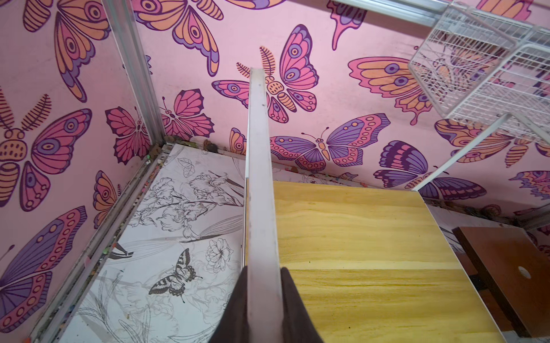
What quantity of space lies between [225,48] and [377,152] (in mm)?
433

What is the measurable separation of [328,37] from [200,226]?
441 mm

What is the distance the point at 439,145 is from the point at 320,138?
284 millimetres

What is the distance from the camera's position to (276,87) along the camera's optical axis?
16.98 inches

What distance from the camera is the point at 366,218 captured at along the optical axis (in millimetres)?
250

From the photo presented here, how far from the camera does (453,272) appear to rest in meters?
0.224

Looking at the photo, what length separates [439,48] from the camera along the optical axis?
325mm

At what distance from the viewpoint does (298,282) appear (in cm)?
19.4

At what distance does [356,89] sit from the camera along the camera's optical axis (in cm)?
40.6

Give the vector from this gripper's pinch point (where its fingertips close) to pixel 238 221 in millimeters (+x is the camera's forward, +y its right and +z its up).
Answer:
(360, -66, -67)

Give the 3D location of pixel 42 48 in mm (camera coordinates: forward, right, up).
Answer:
(272, -317, 160)

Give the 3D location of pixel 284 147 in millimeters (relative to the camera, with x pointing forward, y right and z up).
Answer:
(549, 50, 55)

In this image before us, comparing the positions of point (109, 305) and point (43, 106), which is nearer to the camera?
point (43, 106)

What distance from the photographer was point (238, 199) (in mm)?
490

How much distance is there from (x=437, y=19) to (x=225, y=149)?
50.8 centimetres

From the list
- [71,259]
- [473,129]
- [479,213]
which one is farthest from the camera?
[479,213]

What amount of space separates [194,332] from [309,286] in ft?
0.863

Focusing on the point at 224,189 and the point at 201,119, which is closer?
the point at 224,189

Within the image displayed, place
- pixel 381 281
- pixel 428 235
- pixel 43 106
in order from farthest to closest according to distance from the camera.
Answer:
pixel 43 106 → pixel 428 235 → pixel 381 281

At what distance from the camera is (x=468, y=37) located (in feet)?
0.926

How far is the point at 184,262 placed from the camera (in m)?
0.388

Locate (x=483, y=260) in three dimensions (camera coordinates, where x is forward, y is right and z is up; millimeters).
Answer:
(316, 358, -141)

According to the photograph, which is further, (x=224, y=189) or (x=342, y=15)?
(x=224, y=189)

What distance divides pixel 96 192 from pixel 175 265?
22.9cm

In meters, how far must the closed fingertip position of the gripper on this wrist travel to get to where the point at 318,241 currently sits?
0.142

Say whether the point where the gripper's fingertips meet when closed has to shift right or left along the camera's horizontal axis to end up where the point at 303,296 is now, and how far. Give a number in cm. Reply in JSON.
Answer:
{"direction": "right", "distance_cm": 3.7}

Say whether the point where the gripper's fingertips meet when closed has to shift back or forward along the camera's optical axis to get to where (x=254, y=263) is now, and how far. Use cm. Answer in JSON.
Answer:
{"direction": "back", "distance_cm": 2.4}
